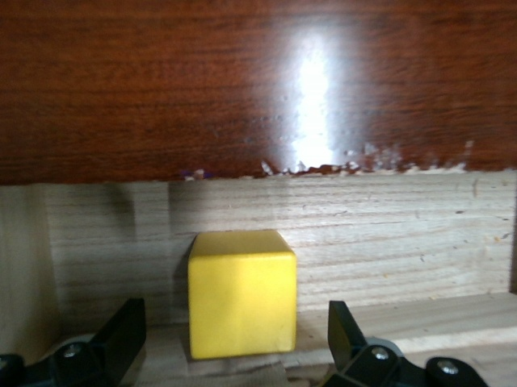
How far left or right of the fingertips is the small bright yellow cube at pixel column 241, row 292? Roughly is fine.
right by 2mm
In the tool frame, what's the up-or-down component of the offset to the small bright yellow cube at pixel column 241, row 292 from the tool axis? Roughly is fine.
up by 14mm
